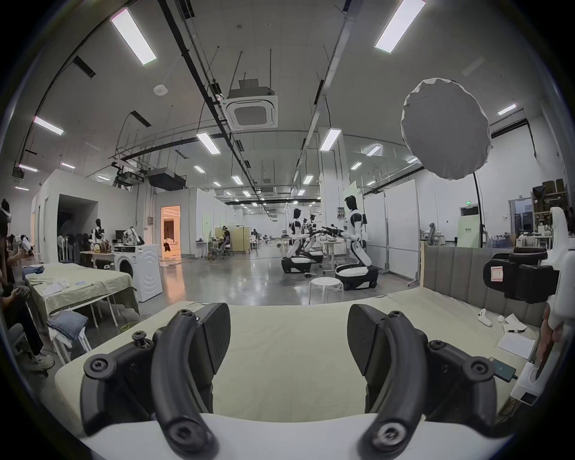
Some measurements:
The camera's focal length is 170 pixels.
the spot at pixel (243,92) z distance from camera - 2.29 m
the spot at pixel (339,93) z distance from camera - 3.94 m
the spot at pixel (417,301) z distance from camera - 0.87 m
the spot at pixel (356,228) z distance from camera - 2.54 m
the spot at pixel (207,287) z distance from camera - 3.01 m
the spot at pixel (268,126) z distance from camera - 3.22 m
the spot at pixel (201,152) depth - 7.05 m
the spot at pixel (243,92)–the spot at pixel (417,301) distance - 3.65 m
